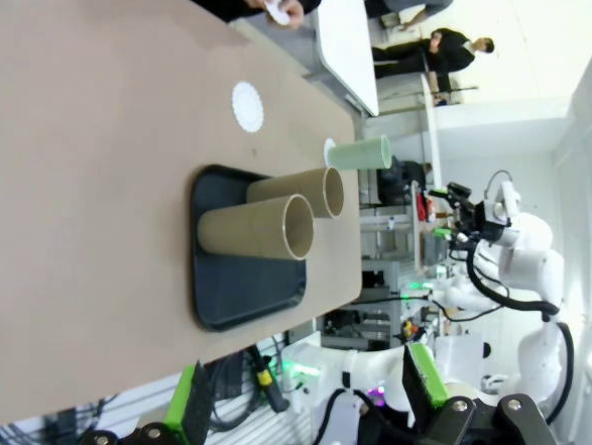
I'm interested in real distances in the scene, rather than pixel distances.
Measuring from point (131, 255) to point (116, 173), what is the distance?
0.341 feet

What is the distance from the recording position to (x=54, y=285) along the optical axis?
32.9 centimetres

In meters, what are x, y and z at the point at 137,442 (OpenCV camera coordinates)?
(-0.044, 0.062, 0.084)

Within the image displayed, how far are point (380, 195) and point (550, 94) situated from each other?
2527 mm

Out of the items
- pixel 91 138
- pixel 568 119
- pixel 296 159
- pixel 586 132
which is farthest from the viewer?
pixel 568 119

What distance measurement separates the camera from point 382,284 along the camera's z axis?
2873 millimetres

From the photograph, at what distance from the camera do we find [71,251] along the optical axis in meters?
0.349

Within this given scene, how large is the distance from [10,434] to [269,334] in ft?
1.653

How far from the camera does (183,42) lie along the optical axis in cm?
49.6

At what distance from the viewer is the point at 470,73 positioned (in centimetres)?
386.5

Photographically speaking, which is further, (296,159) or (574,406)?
(574,406)

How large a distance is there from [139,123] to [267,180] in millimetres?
261

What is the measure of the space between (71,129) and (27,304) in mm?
196

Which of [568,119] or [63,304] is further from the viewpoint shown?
[568,119]

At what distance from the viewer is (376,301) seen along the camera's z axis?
2564 mm

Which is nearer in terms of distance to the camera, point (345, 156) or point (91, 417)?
point (91, 417)

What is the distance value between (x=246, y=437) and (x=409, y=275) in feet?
7.432

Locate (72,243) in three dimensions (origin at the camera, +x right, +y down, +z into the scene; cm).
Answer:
(-24.6, 2.3, 35.1)

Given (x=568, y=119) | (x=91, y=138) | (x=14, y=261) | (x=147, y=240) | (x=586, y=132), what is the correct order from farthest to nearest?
(x=568, y=119) > (x=586, y=132) > (x=147, y=240) > (x=91, y=138) > (x=14, y=261)

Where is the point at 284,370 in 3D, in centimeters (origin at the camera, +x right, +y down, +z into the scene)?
(-3.1, 43.7, 102.1)

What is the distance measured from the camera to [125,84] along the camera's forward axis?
1.347 ft

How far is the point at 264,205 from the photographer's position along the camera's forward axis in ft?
1.582

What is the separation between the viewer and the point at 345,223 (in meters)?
1.050
